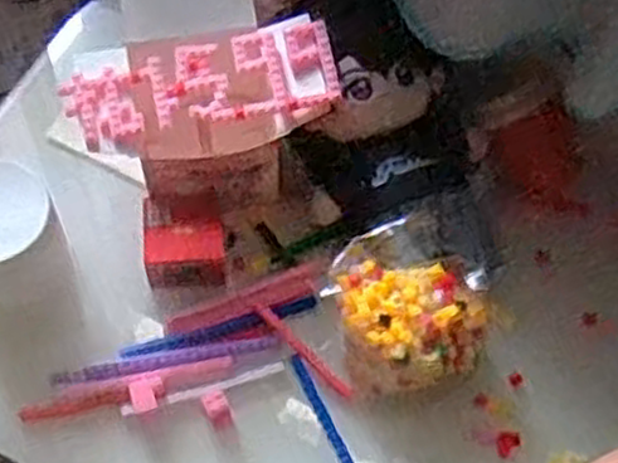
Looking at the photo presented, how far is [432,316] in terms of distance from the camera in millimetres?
563

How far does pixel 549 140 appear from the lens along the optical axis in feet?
2.018

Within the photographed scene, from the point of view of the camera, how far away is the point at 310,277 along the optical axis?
2.056 feet

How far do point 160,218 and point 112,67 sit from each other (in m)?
0.103

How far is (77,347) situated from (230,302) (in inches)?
4.21

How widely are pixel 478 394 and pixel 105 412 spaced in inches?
9.55

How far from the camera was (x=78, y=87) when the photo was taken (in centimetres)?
58.2

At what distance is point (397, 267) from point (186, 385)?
15.6cm

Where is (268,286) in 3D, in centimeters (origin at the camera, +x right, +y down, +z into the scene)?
(-2.7, 3.7, 62.5)

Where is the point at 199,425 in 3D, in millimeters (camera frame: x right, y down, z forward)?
(-70, 125, 585)

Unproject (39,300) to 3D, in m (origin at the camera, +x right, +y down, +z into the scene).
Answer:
(-0.174, 0.044, 0.582)

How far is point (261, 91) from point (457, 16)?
13.1 cm

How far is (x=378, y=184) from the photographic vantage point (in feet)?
2.014

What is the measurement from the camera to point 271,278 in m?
0.628

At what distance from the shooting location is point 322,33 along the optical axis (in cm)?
59.7

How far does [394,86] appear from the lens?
0.614 meters

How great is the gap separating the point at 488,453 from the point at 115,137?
1.011ft

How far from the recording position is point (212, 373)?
59.8cm
